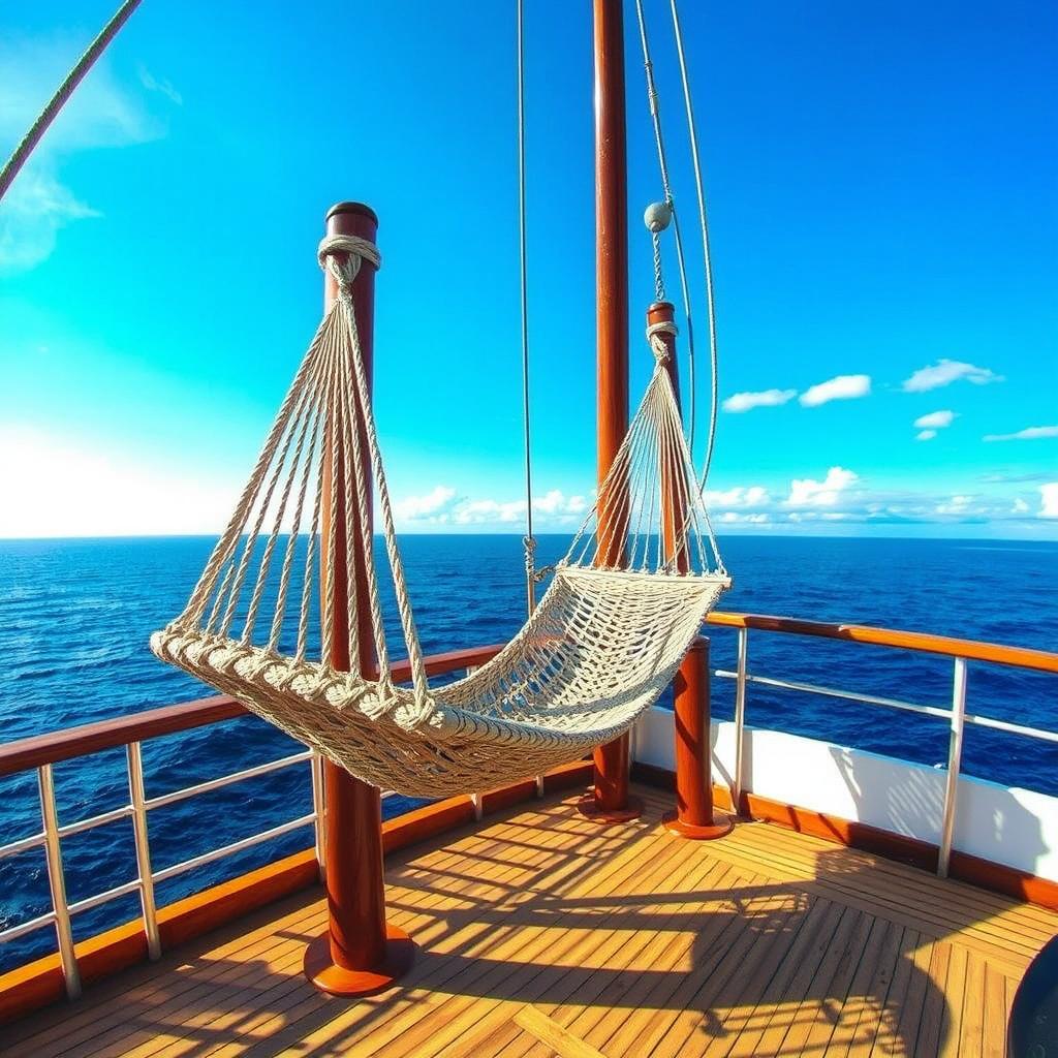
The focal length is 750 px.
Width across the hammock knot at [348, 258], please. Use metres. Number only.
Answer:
0.17
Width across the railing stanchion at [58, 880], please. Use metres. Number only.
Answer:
0.05
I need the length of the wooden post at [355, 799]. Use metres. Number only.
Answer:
2.22
